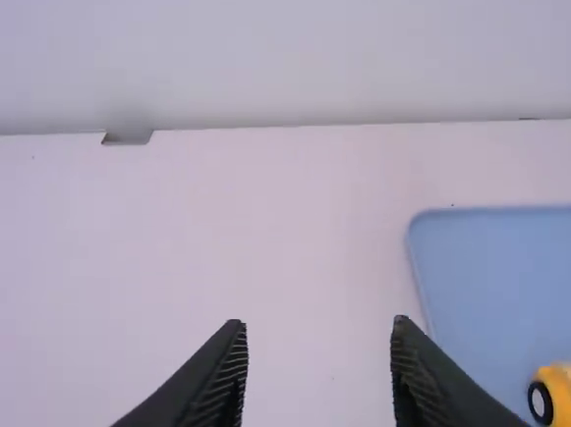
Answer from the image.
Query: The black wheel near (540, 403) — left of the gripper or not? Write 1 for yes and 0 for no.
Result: 0
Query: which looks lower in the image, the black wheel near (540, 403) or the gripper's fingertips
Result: the black wheel near (540, 403)
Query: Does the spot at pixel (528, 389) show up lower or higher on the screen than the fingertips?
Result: lower
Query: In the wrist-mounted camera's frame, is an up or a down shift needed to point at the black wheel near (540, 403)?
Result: down
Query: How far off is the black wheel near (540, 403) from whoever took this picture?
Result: 273mm
